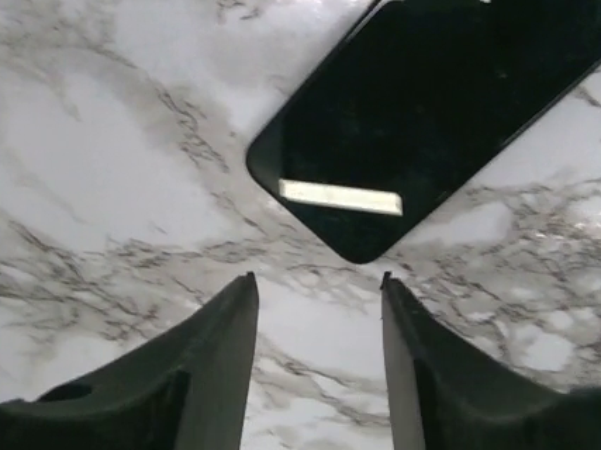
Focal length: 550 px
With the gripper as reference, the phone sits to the right.
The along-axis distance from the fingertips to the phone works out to 85 mm.
